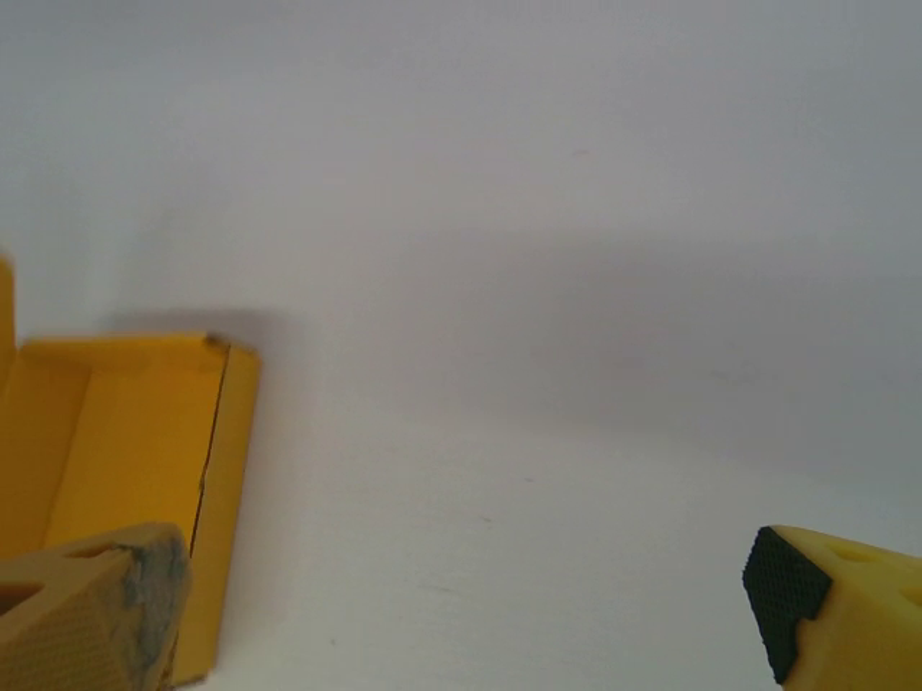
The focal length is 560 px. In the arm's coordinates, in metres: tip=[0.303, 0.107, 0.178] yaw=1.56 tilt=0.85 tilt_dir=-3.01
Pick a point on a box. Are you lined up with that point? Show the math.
Box: pixel (126, 428)
Where the gripper would land, going straight down: (528, 564)
Error right in the picture: about -0.208 m
Error up in the picture: about 0.068 m
Picture right, in the arm's axes = (cos(yaw), sin(yaw)) = (cos(1.56), sin(1.56)) = (0.011, 1.000)
Picture up, in the arm's axes = (-sin(yaw), cos(yaw)) = (-1.000, 0.011)
Move = error right * picture right + error up * picture up = -0.208 * (0.011, 1.000) + 0.068 * (-1.000, 0.011) = (-0.070, -0.207) m
Target = tip + move = (0.303, 0.107) + (-0.070, -0.207) = (0.233, -0.100) m
Length of the move = sqrt((-0.070)^2 + (-0.207)^2) = 0.219 m
Lined up (within 0.02 m)? 0.219 >= 0.02, so no
